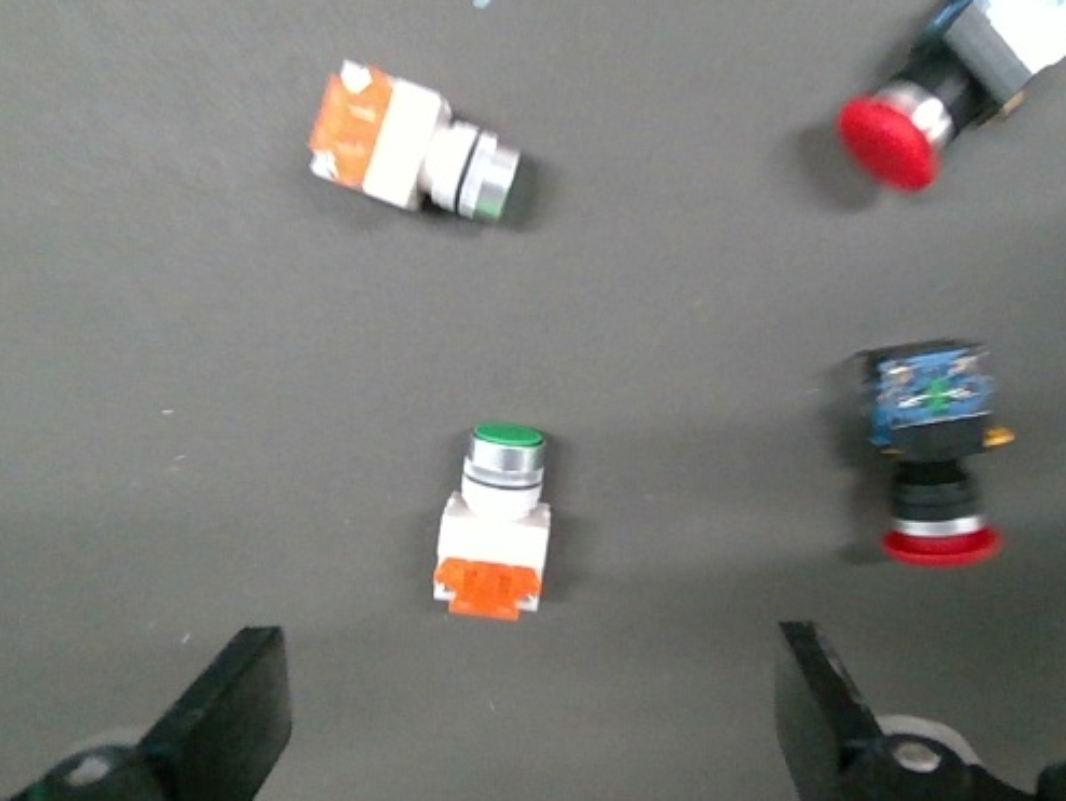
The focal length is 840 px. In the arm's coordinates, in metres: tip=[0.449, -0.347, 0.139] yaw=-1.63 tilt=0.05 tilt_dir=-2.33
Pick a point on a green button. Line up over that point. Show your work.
Green button: pixel (506, 435)
Spot straight below the gripper: (544, 497)
Offset right in the image ≈ -0.012 m
Offset up in the image ≈ 0.022 m
Image right, in the arm's axes = (cos(yaw), sin(yaw)) = (cos(-1.63), sin(-1.63)) = (-0.059, -0.998)
Image up, in the arm's axes = (-sin(yaw), cos(yaw)) = (0.998, -0.059)
Move = offset right · image right + offset up · image up = -0.012 · (-0.059, -0.998) + 0.022 · (0.998, -0.059) = (0.023, 0.011) m
New position = tip + move = (0.449, -0.347) + (0.023, 0.011) = (0.472, -0.336) m
Length of the move = √(0.023² + 0.011²) = 0.025 m
Lined up already (within 0.02 m)? 0.025 ≥ 0.02, so no
